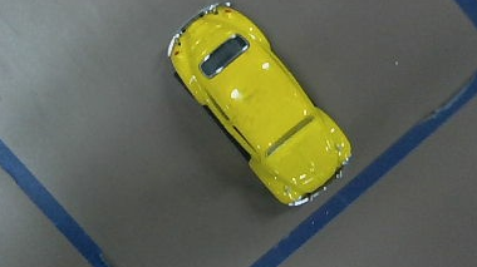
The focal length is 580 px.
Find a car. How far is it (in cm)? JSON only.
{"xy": [296, 148], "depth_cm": 28.4}
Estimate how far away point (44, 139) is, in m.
0.312
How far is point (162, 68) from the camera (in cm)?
30.9
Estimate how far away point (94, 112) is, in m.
0.311
